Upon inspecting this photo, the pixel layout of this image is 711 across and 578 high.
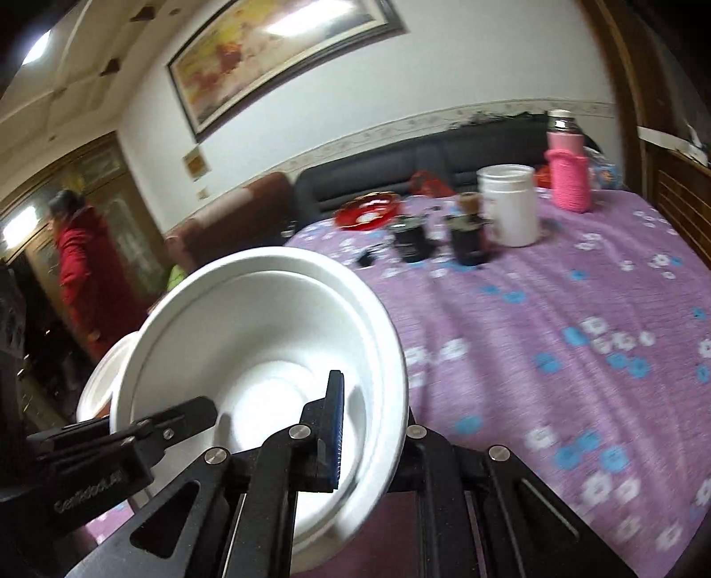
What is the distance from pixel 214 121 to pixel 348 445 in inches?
96.65

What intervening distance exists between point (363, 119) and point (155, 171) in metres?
2.423

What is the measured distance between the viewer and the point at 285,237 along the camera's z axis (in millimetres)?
1569

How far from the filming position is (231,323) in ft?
0.488

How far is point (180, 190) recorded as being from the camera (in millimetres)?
2260

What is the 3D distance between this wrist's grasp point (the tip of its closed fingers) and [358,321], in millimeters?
34

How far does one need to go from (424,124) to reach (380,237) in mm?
1259

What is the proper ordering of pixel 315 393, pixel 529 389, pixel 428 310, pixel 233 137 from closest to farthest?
pixel 315 393, pixel 529 389, pixel 428 310, pixel 233 137

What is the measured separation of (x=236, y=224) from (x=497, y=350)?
4.991ft

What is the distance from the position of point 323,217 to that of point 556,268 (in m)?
1.454

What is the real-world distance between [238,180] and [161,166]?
1.185 metres

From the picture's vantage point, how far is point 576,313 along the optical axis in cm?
20.8

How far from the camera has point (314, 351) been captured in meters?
0.146

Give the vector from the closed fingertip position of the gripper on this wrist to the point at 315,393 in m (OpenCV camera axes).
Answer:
(-0.020, 0.010, 0.009)

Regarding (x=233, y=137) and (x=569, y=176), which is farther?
(x=233, y=137)

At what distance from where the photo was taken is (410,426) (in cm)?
8.2

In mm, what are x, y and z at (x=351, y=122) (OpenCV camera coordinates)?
(3, -1147, 1423)

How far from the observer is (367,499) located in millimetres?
60

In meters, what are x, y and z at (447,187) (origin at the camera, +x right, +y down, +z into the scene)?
(0.318, -0.392, 0.805)

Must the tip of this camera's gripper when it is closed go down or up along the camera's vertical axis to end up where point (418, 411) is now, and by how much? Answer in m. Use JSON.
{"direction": "down", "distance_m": 0.049}

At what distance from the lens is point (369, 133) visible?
1436 millimetres

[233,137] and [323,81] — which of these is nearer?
[323,81]

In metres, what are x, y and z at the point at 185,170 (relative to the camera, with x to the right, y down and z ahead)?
(-1.613, -1.321, 2.066)

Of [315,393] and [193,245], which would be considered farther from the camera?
[193,245]

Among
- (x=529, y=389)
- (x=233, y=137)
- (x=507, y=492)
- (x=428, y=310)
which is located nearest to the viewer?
(x=507, y=492)

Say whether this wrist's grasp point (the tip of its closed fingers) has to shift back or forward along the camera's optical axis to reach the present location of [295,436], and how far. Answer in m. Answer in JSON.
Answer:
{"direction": "back", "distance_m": 0.053}

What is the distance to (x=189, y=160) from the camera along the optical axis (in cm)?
197.8
